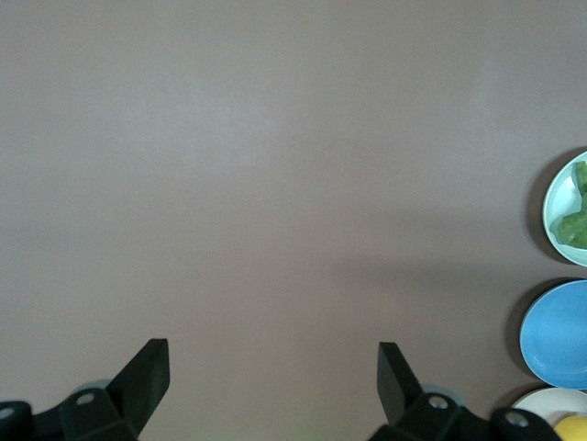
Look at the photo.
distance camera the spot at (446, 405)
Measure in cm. about 10.3 cm
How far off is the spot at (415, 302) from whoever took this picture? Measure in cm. about 62.2 cm
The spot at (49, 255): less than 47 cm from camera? no
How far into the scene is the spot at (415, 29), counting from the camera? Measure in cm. about 55.2 cm
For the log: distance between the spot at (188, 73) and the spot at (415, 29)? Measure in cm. about 36.7 cm
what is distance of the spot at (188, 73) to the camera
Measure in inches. about 22.7 in
